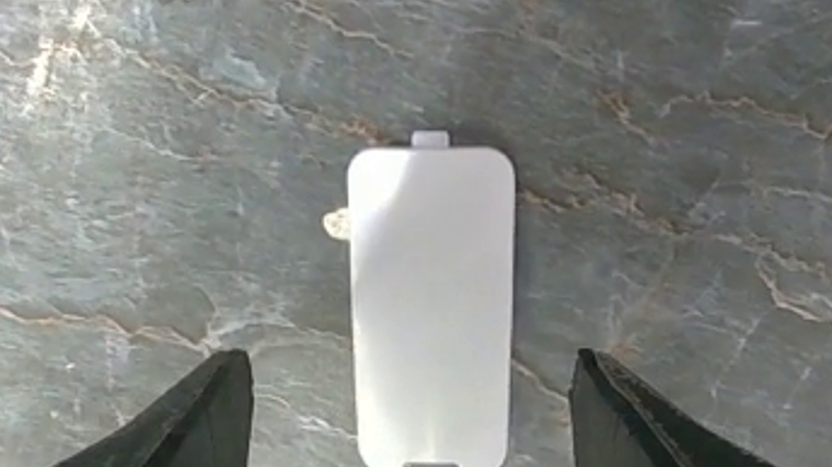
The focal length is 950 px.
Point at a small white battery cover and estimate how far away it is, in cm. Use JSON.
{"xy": [434, 204], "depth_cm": 15.7}
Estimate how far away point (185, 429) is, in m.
0.11
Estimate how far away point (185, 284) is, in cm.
16.8
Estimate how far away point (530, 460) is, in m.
0.18
